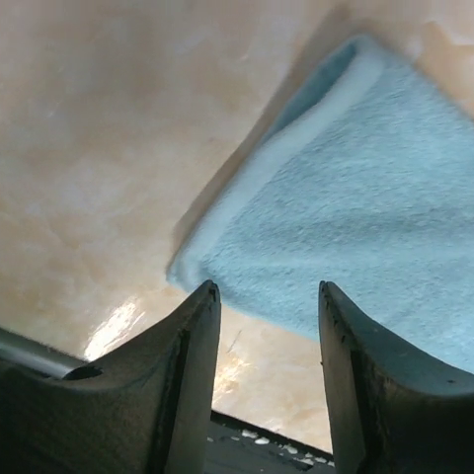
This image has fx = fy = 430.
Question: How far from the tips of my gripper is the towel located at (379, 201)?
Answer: 0.104 metres

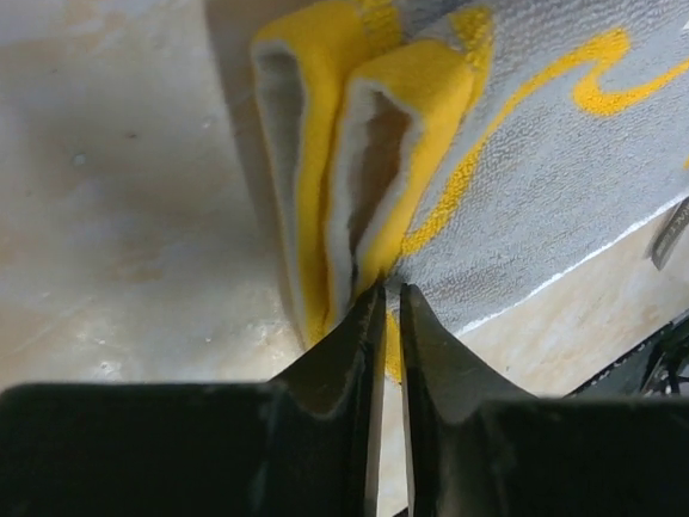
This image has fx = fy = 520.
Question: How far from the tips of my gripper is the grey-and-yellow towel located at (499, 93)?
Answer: 0.065 metres

